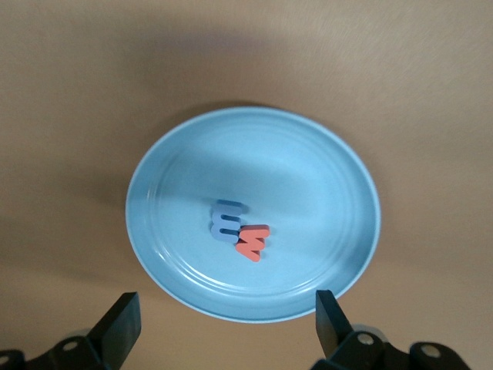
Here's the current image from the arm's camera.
Looking at this photo, what's the depth of the blue plate? Tell me briefly.
Answer: Close to 235 mm.
will need to grip the blue plate, how wide is it
Tell me briefly.
Answer: Around 193 mm, I'd say.
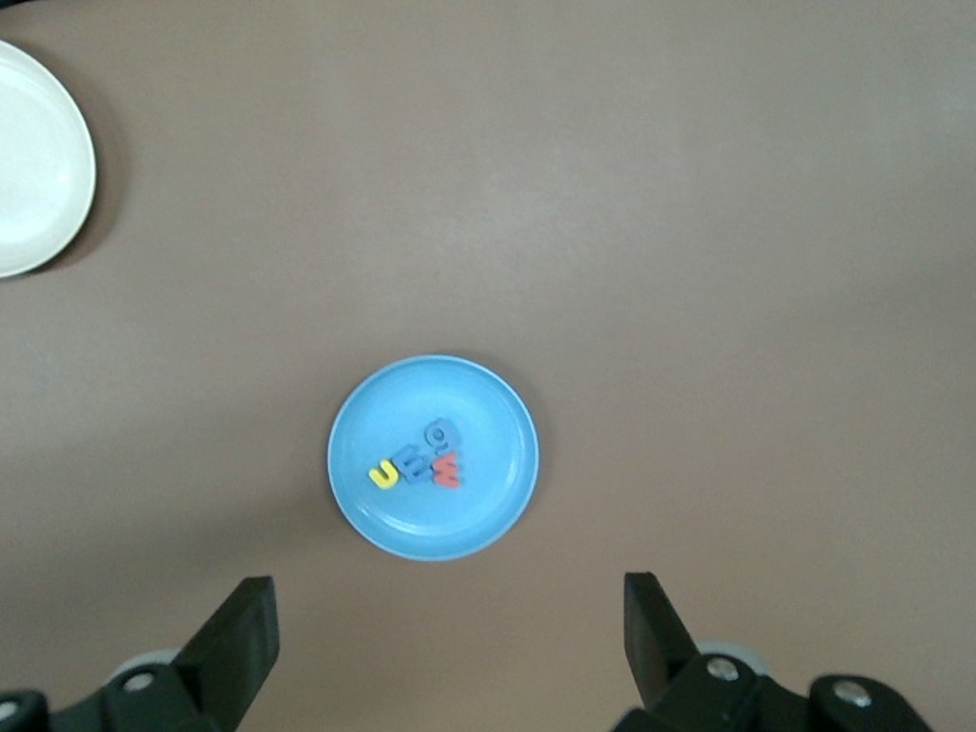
Looking at this photo, what's the depth of the blue plate? Tell me briefly.
Answer: Close to 572 mm.
